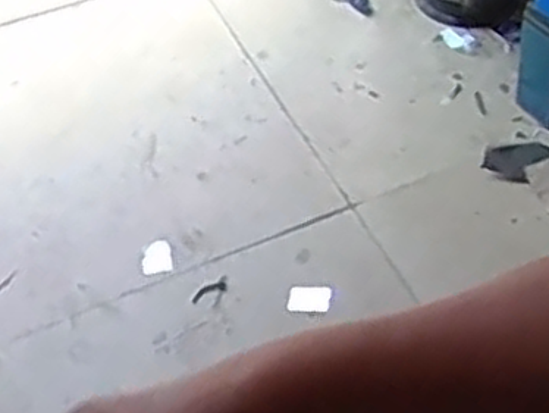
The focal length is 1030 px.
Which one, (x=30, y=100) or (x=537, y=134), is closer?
(x=537, y=134)

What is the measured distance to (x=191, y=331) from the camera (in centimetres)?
116.3

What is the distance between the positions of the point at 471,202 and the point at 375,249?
13.3 centimetres

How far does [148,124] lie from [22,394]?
421 mm

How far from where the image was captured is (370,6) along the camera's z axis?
1516 millimetres

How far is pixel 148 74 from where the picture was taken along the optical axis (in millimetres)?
1467

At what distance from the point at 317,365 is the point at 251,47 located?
107.3 centimetres

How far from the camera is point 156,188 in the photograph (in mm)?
1326

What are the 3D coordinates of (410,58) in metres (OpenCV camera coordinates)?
(0.189, -0.206, 1.423)

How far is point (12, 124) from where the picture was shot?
4.644ft

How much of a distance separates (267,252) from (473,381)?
2.572 ft

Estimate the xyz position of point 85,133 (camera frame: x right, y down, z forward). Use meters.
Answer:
(-0.249, -0.098, 1.397)

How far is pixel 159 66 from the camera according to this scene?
4.845 ft

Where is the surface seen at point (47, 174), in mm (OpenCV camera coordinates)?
(-288, -42, 1351)

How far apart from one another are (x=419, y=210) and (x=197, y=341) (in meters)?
0.30

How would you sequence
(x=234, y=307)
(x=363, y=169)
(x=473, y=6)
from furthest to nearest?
(x=473, y=6) > (x=363, y=169) > (x=234, y=307)

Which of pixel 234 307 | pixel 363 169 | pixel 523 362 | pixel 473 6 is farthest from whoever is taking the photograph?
pixel 473 6

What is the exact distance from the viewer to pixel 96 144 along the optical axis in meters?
1.38

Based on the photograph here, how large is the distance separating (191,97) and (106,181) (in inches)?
6.99

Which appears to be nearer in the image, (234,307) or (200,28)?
(234,307)

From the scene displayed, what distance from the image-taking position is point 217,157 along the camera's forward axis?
1.34 metres

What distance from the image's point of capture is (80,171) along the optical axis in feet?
4.42

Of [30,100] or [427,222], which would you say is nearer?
[427,222]
